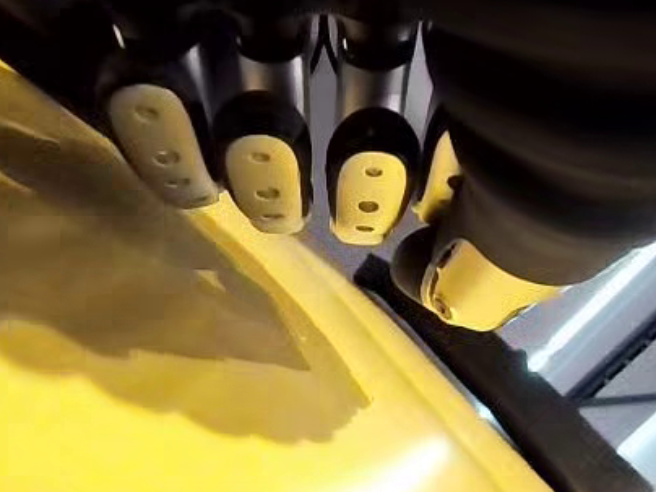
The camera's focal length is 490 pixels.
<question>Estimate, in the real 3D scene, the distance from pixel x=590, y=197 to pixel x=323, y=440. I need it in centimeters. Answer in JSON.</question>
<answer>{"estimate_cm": 4.7}</answer>
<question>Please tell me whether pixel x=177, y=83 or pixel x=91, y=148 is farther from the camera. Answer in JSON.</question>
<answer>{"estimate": "pixel x=91, y=148"}</answer>
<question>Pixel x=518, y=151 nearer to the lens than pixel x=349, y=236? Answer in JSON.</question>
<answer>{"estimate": true}</answer>
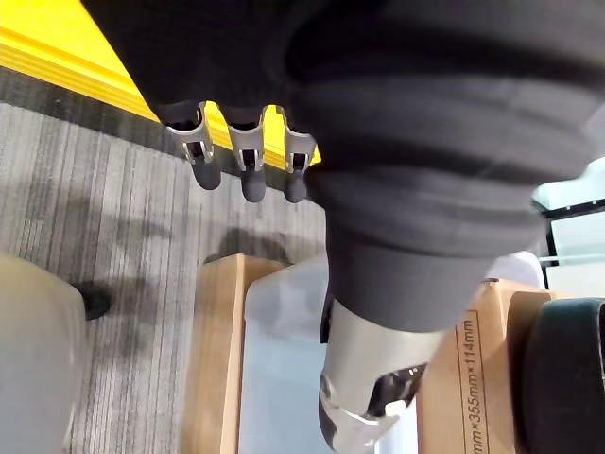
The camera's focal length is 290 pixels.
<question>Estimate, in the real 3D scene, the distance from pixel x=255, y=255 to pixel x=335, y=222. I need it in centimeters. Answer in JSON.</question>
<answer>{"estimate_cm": 62.2}</answer>
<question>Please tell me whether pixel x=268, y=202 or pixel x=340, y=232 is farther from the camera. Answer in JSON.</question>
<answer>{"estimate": "pixel x=268, y=202"}</answer>
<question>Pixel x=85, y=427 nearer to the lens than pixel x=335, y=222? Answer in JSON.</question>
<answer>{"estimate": false}</answer>
